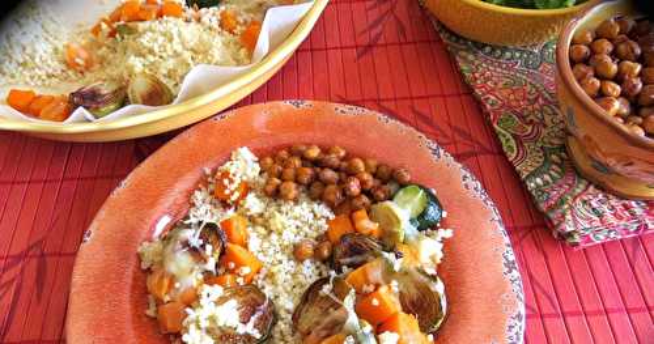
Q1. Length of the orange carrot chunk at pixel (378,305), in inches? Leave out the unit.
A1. 0.9

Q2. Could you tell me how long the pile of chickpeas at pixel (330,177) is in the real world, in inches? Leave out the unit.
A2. 3.3

